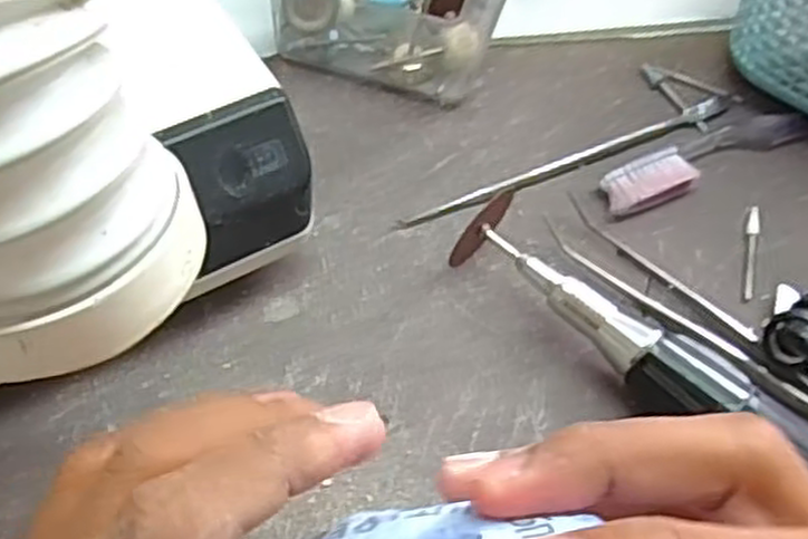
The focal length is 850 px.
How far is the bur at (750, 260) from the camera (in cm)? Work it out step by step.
Opposite edges: (753, 205), (747, 303)
True size: about 3.7 cm
Size in pixels = sqrt((753 - 747)^2 + (303 - 205)^2) = 98 px
Depth = focal length * true size / size in pixels = 850 * 3.7 / 98 = 32.1 cm
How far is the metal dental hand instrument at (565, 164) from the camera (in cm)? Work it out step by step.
Opposite edges: (405, 231), (733, 97)
True size: about 14.2 cm
Size in pixels = sqrt((733 - 405)^2 + (231 - 97)^2) = 354 px
Depth = focal length * true size / size in pixels = 850 * 14.2 / 354 = 34.1 cm
